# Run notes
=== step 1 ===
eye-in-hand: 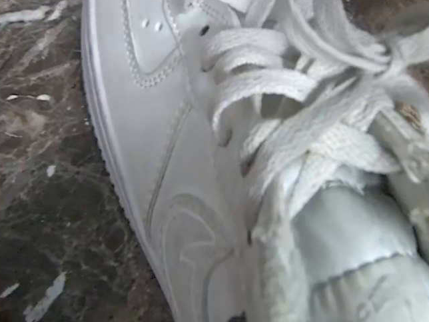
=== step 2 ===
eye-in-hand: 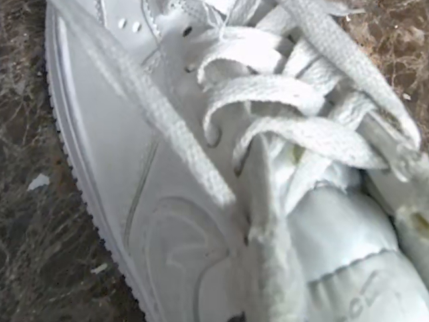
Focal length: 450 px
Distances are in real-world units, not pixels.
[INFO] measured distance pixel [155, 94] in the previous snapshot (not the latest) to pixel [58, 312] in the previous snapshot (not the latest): 4 inches
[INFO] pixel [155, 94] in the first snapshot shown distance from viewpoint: 5 inches
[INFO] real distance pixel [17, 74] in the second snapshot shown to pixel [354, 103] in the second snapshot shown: 6 inches
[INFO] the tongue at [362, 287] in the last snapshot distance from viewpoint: 4 inches
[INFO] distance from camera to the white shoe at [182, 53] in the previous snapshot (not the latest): 5 inches
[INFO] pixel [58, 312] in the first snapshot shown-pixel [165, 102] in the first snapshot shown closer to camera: Pixel [165, 102] in the first snapshot shown
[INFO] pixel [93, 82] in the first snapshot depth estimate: 6 inches
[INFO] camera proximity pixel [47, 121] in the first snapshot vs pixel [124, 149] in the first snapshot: Pixel [124, 149] in the first snapshot
